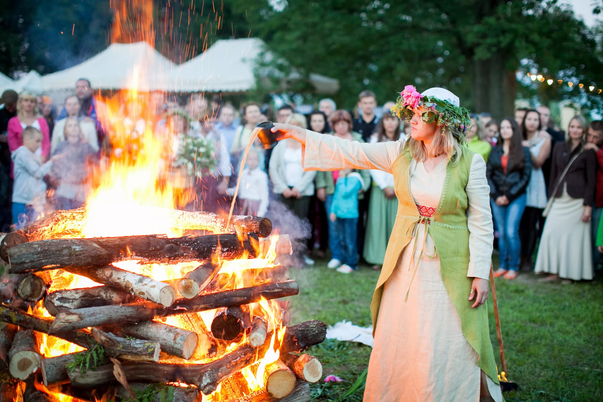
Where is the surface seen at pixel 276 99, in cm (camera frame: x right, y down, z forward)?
(-88, -352, 1758)

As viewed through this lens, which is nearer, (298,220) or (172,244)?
(172,244)

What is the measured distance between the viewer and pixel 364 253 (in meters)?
8.25

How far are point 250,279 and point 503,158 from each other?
5489 millimetres

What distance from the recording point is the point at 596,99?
935cm

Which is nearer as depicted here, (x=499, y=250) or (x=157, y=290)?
(x=157, y=290)

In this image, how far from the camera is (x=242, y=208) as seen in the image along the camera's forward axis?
7617 mm

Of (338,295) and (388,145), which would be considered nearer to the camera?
(388,145)

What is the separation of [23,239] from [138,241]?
0.99 metres

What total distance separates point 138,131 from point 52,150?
1259 millimetres

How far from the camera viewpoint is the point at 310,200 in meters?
8.22

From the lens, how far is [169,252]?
3162mm

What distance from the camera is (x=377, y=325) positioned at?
353cm

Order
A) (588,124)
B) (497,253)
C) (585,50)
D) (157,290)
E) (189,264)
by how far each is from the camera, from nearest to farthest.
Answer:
(157,290) < (189,264) < (588,124) < (497,253) < (585,50)

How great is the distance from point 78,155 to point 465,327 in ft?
19.3

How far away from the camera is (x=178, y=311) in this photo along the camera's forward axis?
3.07 metres

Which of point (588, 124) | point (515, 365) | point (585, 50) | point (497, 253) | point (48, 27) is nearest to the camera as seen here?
point (515, 365)

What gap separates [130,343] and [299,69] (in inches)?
590

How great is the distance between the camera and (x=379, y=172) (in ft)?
26.1

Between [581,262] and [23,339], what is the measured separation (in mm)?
7044

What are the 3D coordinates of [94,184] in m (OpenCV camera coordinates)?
(-2.85, -0.23, 6.97)

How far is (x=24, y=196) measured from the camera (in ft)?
23.4

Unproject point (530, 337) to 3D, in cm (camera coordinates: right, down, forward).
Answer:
(237, 141, 525)
